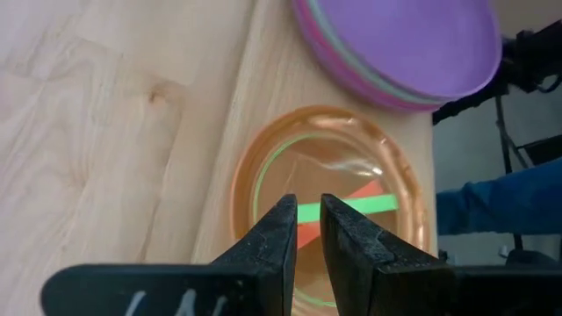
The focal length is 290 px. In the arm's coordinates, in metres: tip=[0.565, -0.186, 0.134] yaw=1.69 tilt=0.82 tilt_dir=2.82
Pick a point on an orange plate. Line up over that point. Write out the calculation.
Orange plate: at (329, 165)
Spot straight below the gripper: (227, 241)
Error right in the picture: about 0.062 m
Error up in the picture: about 0.054 m
Picture right, in the arm's axes = (cos(yaw), sin(yaw)) = (cos(1.69), sin(1.69)) = (-0.119, 0.993)
Picture up, in the arm's axes = (-sin(yaw), cos(yaw)) = (-0.993, -0.119)
Move = error right * picture right + error up * picture up = 0.062 * (-0.119, 0.993) + 0.054 * (-0.993, -0.119) = (-0.061, 0.055) m
Target = tip + move = (0.565, -0.186) + (-0.061, 0.055) = (0.504, -0.131) m
Length of the move = sqrt((-0.061)^2 + 0.055^2) = 0.082 m
Lined up before the move (within 0.02 m)? 0.082 >= 0.02, so no
